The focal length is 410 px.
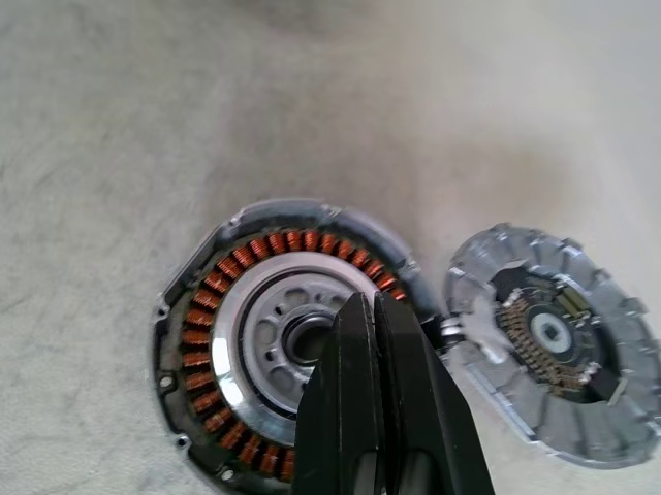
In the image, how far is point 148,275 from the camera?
0.134m

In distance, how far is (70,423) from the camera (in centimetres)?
11.1

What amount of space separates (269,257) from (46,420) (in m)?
0.075

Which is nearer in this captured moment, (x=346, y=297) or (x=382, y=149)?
(x=346, y=297)

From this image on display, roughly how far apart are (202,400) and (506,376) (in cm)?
8.8

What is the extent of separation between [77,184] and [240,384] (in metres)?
0.091

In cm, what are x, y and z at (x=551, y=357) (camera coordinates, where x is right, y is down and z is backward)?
(7.6, 3.7, -13.6)

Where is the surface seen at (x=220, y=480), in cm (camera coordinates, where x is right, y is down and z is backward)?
(-2.6, 5.8, -10.0)

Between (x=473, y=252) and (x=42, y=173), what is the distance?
0.153 meters

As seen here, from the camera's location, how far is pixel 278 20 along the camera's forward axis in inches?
8.04

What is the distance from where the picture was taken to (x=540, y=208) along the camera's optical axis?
0.207 metres

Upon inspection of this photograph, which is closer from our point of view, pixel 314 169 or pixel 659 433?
pixel 659 433

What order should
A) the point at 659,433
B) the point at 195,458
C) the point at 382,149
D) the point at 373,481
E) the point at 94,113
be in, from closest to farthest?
the point at 373,481 → the point at 195,458 → the point at 659,433 → the point at 94,113 → the point at 382,149

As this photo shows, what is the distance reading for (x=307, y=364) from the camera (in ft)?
0.382

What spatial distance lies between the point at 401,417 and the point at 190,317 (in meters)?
0.072

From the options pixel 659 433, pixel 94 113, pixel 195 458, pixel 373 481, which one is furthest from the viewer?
pixel 94 113

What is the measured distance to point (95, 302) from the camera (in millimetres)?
126

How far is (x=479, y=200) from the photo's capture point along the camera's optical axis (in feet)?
0.643

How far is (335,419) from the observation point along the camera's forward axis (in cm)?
6.3

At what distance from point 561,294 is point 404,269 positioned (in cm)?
6.9

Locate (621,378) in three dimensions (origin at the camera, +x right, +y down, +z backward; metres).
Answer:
(0.099, 0.044, -0.134)

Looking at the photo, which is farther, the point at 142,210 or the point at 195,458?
the point at 142,210

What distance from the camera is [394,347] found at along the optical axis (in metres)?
0.075
